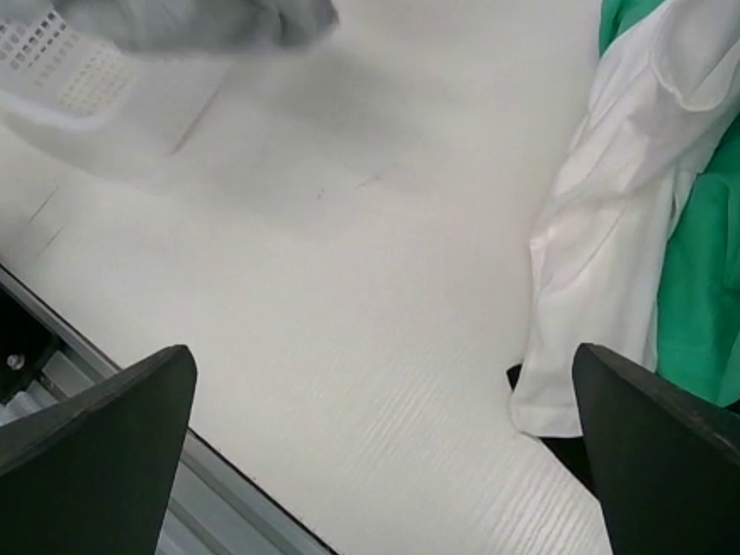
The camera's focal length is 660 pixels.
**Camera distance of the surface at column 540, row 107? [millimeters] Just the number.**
504

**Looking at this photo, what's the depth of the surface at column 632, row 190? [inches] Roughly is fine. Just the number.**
14

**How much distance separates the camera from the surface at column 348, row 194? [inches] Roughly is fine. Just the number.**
21

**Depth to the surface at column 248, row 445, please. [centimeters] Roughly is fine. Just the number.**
47

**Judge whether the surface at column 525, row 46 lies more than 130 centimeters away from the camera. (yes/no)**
no

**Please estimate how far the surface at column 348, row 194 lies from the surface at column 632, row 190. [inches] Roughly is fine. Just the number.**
9

